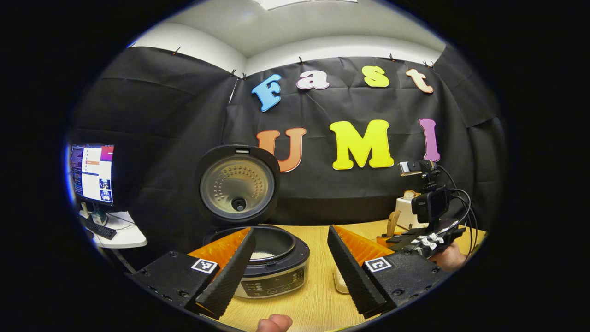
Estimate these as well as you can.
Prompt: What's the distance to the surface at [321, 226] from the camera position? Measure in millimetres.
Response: ~689 mm.

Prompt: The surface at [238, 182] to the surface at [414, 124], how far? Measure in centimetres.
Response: ~88.1 cm.

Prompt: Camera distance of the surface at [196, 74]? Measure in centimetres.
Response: ~62.9 cm.

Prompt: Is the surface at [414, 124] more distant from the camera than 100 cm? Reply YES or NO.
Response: NO.

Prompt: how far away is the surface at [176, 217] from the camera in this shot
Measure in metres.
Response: ~0.611 m.

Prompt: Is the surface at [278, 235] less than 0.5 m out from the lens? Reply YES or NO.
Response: YES.

